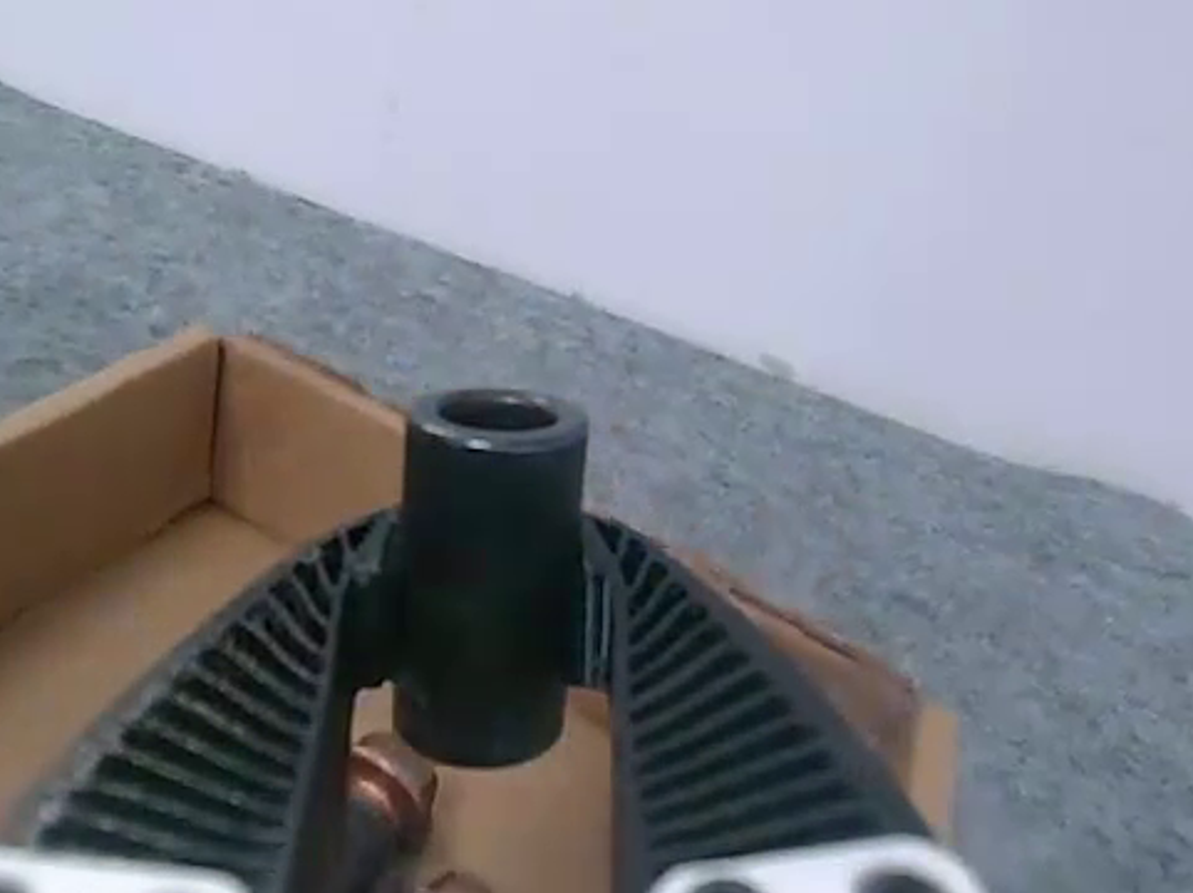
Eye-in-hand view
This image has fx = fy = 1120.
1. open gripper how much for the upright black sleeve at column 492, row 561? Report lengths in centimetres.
1.9 cm
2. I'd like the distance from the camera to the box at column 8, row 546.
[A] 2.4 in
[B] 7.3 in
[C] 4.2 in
B
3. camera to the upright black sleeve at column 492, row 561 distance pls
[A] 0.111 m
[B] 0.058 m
A
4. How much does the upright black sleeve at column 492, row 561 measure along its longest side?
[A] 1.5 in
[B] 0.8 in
A
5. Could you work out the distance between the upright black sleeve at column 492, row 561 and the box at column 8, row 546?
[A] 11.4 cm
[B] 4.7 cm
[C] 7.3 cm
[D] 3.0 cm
A
